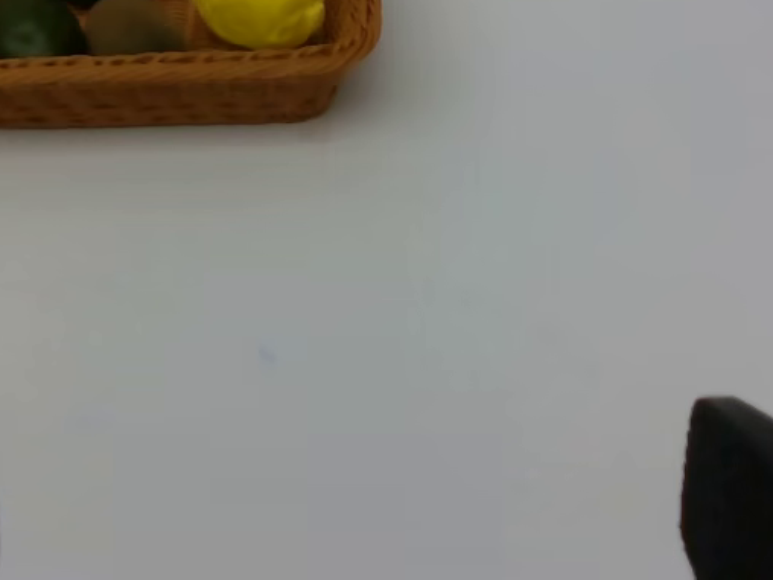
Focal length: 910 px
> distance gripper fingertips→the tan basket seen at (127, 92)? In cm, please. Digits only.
43.5
